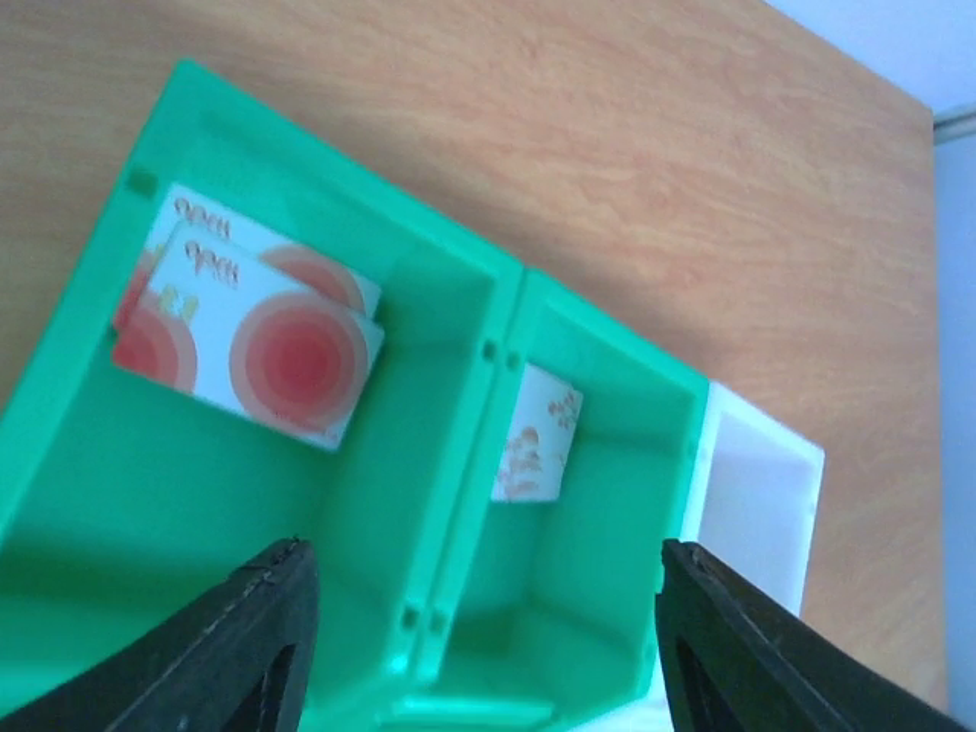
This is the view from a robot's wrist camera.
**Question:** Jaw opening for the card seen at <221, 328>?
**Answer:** Approximately 2.1 in.

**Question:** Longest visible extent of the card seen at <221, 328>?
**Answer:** Approximately 3.3 in.

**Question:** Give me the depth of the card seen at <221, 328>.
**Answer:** Approximately 8.3 in.

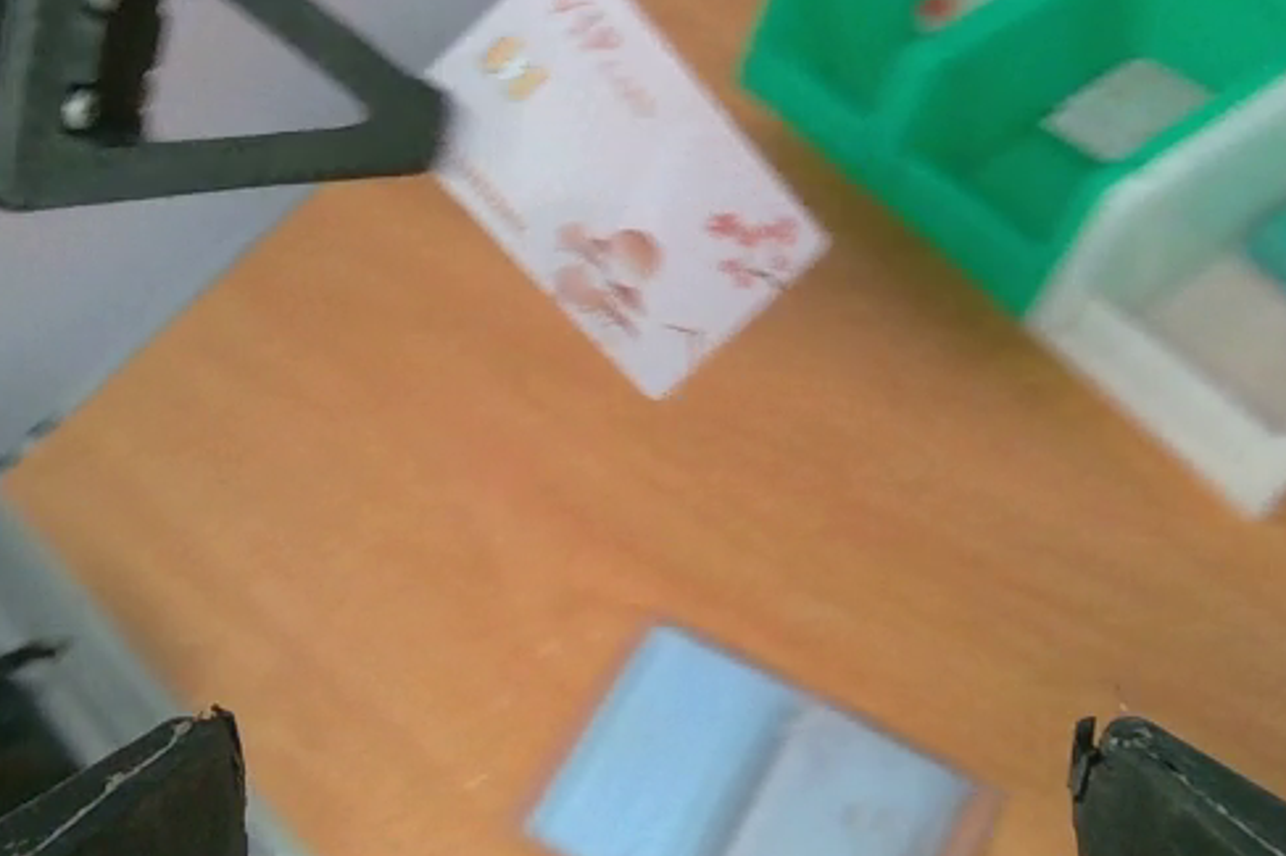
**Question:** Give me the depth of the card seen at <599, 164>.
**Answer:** Approximately 8.3 in.

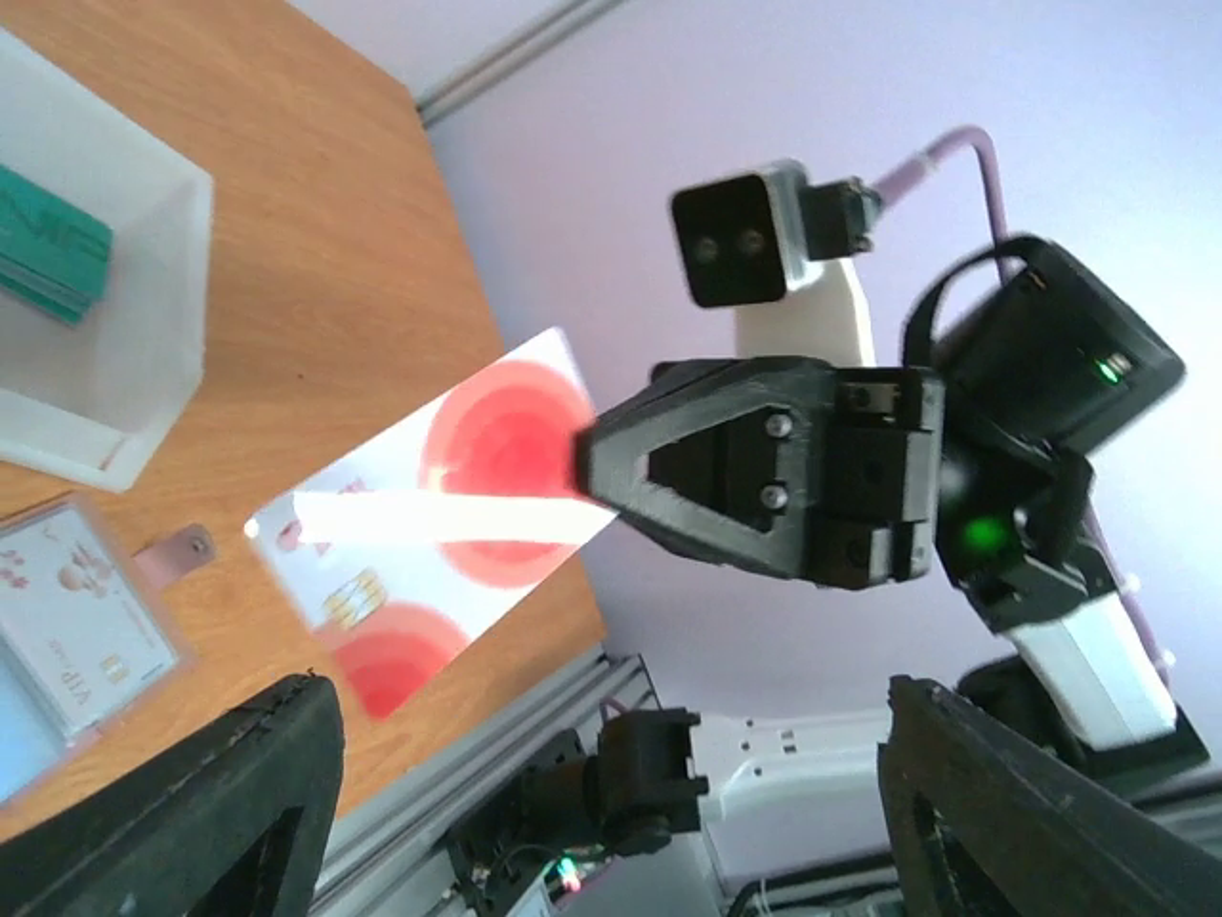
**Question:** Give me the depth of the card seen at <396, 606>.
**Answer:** Approximately 6.2 in.

